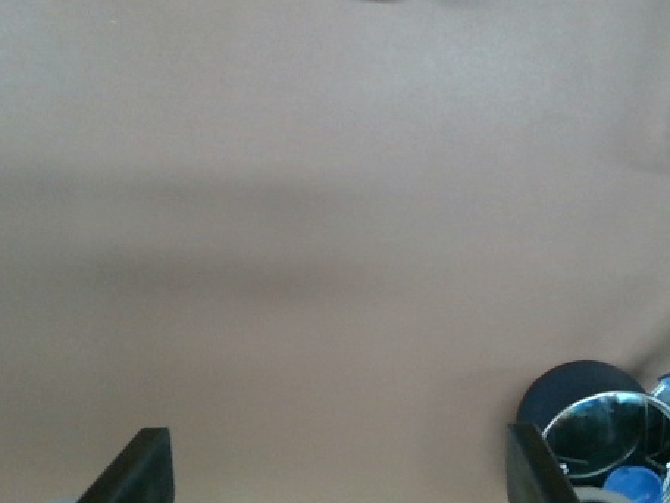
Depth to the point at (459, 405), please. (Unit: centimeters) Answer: That's 66.8 cm.
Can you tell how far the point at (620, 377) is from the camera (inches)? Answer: Depth: 24.3 in.
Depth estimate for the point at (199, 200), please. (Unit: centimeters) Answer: Depth: 62.7 cm.
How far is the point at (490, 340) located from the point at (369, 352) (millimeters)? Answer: It comes to 139 mm.
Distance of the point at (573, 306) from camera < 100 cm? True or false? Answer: True.
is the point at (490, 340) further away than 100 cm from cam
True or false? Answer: False.
